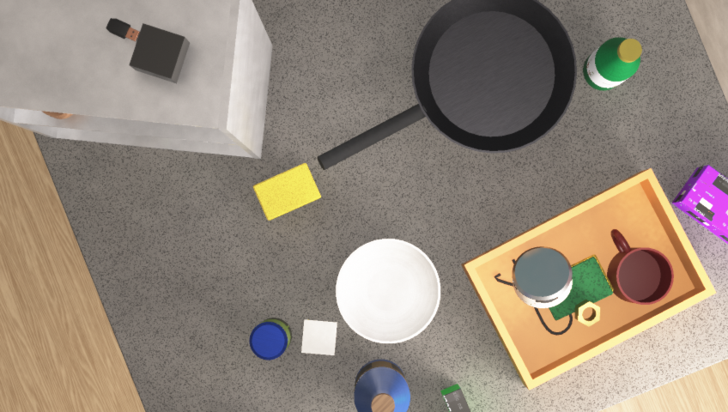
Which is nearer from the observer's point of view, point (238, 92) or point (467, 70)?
point (238, 92)

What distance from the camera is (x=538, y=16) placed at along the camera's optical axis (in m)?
2.21

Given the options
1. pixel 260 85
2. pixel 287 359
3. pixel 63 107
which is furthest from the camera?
pixel 287 359

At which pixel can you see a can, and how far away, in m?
(270, 338), 2.086 m

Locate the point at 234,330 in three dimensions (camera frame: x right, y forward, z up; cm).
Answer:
(-19.0, 222.0, -18.4)

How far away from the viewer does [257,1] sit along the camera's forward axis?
2234mm

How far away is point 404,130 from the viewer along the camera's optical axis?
87.73 inches

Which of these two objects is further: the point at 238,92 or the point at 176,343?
the point at 176,343

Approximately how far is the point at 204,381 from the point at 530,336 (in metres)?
0.48

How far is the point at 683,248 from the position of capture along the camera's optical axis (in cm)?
215.3

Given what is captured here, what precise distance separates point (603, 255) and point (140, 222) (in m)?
0.68

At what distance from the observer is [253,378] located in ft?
7.28

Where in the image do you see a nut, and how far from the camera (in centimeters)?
(592, 318), 217.0 centimeters

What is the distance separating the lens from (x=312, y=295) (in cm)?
222.1

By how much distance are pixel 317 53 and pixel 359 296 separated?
36.4 cm

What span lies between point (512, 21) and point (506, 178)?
232 mm

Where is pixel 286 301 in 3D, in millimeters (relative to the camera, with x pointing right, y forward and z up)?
(-114, 2221, -141)

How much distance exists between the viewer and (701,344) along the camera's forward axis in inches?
87.35

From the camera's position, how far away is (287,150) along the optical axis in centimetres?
222.8
